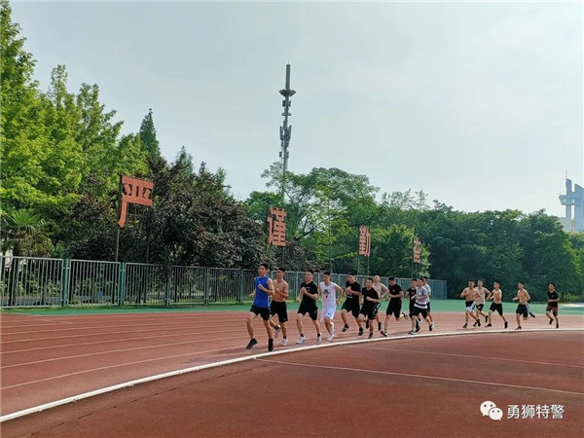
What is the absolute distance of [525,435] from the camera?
5953 millimetres

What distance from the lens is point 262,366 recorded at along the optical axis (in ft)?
32.5

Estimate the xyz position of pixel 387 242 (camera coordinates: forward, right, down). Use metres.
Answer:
(59.34, 10.23, 2.54)

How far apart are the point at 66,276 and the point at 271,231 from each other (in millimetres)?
13934

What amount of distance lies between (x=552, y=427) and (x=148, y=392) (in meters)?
4.99

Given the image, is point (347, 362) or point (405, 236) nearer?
point (347, 362)

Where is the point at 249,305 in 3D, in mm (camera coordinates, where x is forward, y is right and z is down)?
(32094, -2443, 4970)

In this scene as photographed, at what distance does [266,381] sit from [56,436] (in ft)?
12.1

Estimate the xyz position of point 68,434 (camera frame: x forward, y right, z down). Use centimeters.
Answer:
(546, -219, 212)

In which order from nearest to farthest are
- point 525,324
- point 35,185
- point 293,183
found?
point 525,324, point 35,185, point 293,183

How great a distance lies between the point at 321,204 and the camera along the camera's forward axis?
181 ft

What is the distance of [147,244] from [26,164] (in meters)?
7.23

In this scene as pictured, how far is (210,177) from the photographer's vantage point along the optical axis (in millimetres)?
41969

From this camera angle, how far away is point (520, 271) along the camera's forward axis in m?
64.5

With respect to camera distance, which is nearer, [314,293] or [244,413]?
[244,413]

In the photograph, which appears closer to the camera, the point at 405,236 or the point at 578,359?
the point at 578,359

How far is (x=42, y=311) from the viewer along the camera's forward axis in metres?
20.5

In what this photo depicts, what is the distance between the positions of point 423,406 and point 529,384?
2.85m

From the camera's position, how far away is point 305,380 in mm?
8742

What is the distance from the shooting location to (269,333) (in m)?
11.9

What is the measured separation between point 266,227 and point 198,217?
32.1 feet

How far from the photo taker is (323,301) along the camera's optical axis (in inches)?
581

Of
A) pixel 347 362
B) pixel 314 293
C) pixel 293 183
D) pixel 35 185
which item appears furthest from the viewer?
pixel 293 183
